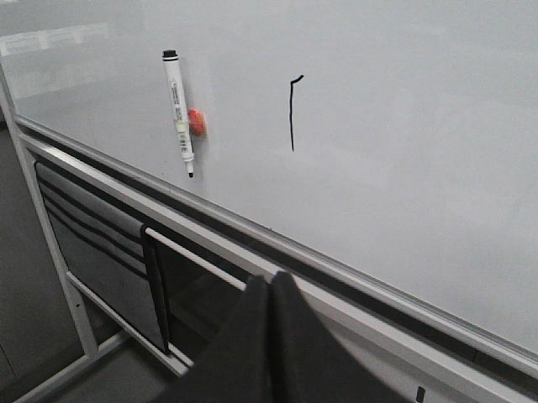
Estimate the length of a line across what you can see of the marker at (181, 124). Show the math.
Actual size ≈ 13.7 cm
Endpoints: (169, 50), (190, 177)
Size in pixels = √((190 − 169)² + (177 − 50)²) = 129 px
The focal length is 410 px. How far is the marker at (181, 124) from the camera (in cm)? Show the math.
Depth = focal length × actual size ÷ size in pixels = 410 × 13.7 ÷ 129 = 43.5 cm
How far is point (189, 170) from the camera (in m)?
0.465
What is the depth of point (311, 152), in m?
0.358
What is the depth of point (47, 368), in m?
1.172
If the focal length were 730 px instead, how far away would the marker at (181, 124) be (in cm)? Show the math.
Depth = focal length × actual size ÷ size in pixels = 730 × 13.7 ÷ 129 = 77.5 cm
